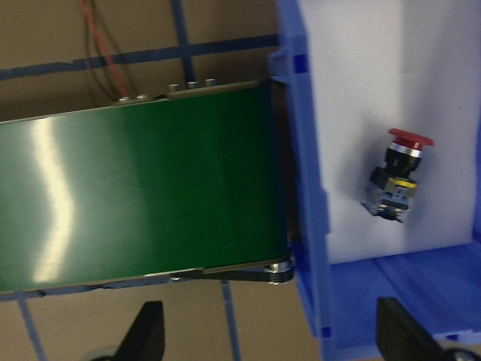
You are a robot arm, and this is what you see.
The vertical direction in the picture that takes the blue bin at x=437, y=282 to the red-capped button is up.
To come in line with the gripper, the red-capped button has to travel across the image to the left.
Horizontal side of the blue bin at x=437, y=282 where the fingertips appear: left
